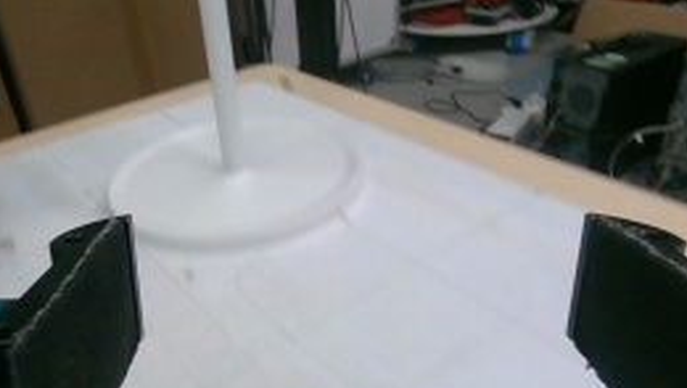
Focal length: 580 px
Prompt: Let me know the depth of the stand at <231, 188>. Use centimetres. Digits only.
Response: 44.3

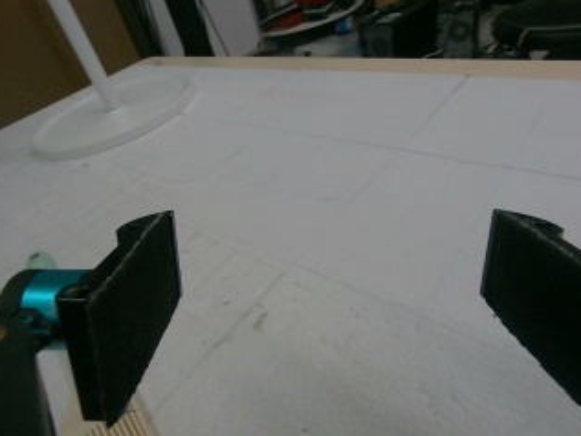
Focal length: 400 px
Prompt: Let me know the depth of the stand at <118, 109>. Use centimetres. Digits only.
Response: 49.3

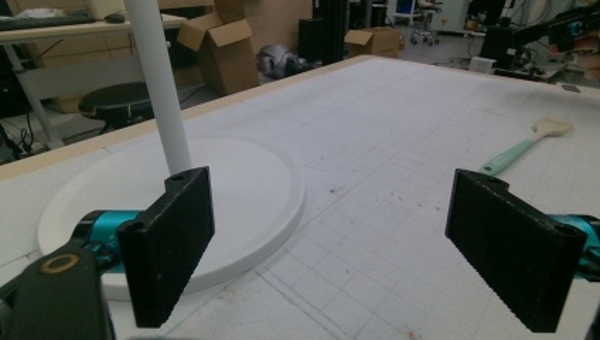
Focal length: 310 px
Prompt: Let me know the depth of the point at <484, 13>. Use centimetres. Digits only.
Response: 371.2

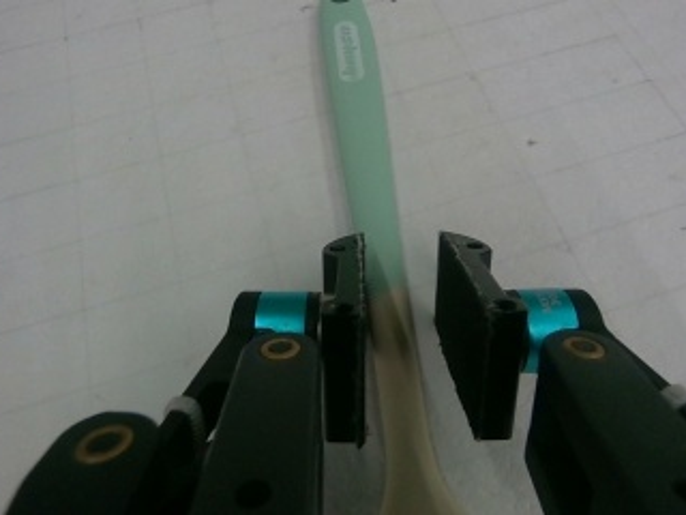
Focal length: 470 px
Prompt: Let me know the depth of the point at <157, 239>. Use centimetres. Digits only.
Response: 12.1

